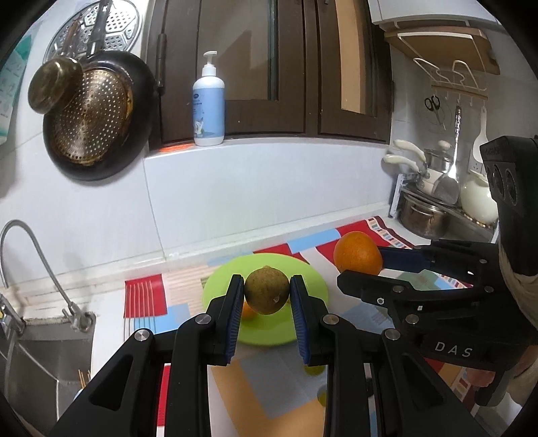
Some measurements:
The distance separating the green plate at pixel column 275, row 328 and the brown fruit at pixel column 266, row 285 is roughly 9 in.
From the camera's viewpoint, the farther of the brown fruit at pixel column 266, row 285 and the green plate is the green plate.
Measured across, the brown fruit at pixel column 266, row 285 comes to 1 in.
